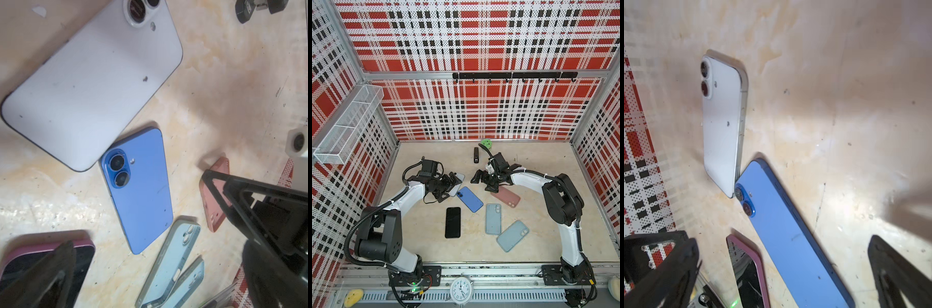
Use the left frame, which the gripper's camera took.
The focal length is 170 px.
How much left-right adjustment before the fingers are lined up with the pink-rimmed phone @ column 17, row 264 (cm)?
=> left 10.3
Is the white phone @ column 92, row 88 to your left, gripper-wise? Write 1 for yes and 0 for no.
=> 1
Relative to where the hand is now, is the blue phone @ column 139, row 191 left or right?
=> left
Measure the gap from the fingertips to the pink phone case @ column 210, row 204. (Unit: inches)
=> 10.1
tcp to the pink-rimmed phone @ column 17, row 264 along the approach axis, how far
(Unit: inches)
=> 0.8
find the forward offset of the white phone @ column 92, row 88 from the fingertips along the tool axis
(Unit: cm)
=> 7.4
